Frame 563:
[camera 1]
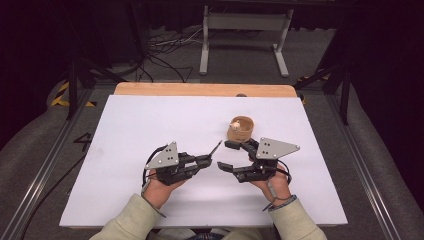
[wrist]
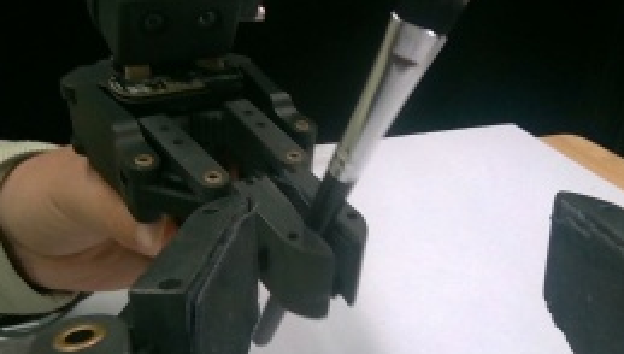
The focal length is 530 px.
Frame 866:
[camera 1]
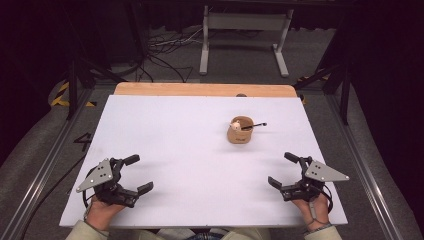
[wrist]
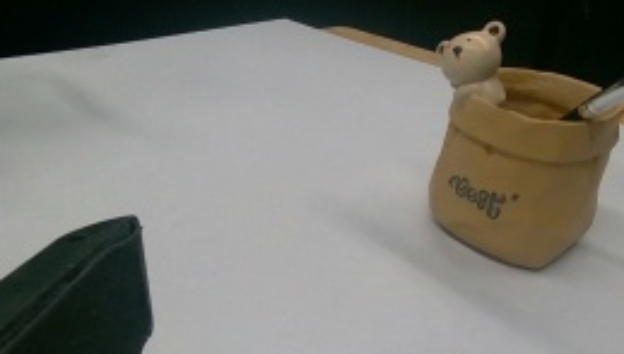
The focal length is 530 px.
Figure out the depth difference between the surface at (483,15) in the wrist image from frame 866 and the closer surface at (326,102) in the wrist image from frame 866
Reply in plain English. Close to 1.077m.
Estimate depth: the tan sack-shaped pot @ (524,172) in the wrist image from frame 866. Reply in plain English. Maybe 0.224m.
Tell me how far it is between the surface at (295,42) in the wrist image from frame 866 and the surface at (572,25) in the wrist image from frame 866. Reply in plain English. Straight line: 1.181m.
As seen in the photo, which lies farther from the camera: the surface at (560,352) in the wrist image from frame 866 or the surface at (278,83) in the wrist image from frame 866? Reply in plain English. The surface at (278,83) in the wrist image from frame 866 lies farther out.
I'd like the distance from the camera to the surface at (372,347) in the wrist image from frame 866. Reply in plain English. Approximately 0.208m.
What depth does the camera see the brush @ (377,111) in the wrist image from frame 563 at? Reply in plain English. The depth is 0.107m.
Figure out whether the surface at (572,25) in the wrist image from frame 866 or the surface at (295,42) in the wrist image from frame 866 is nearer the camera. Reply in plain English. The surface at (295,42) in the wrist image from frame 866, I think.
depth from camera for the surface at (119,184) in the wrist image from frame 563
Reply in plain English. It's about 0.184m away.
